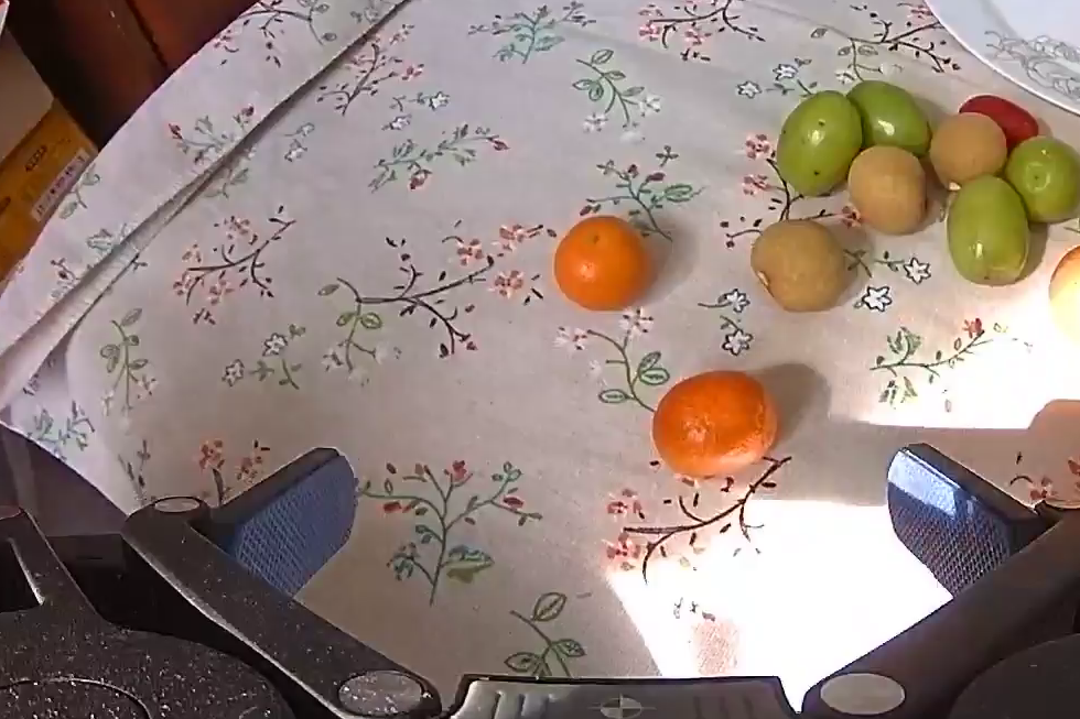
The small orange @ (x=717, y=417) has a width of 3.3 cm.
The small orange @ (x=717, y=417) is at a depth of 21.0 cm.
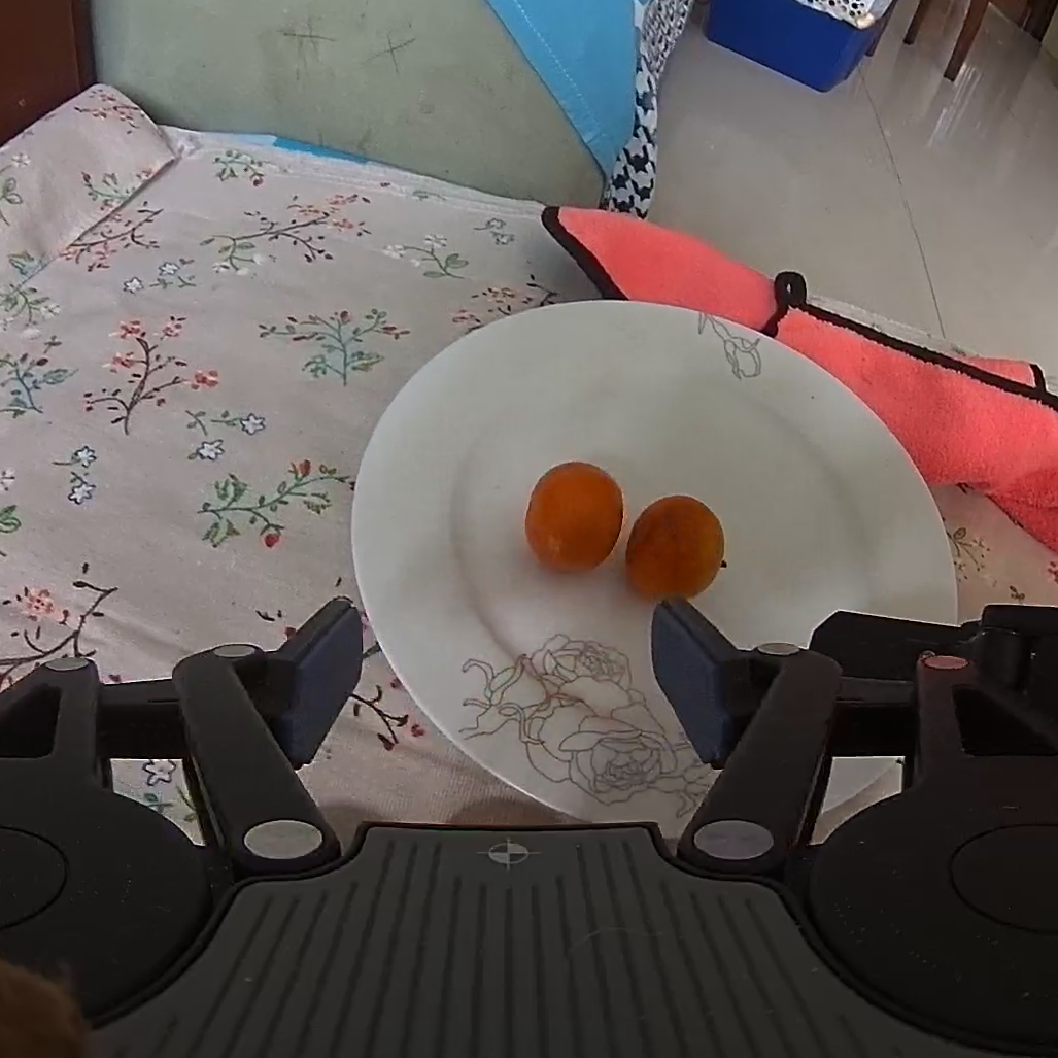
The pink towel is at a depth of 26.9 cm.
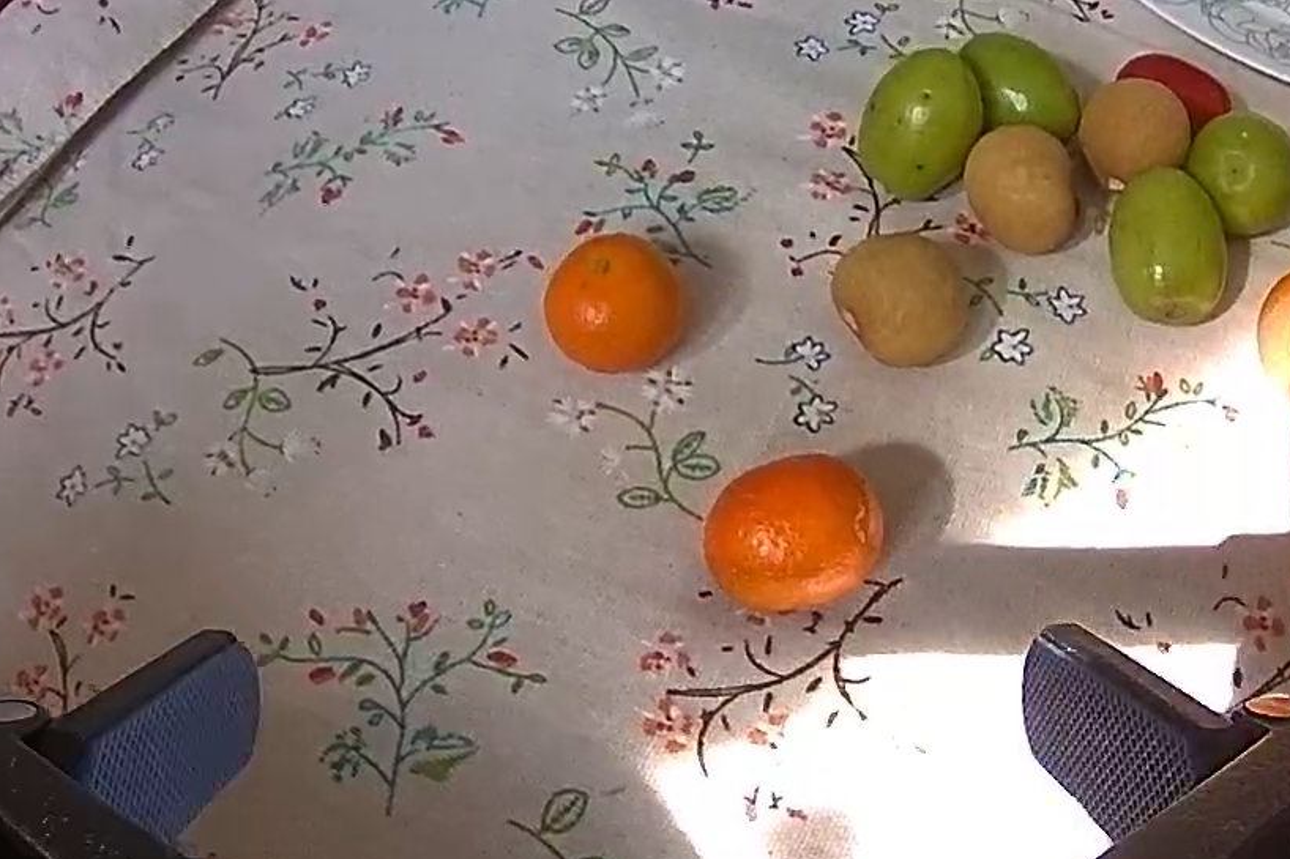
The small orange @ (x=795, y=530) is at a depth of 20.5 cm.
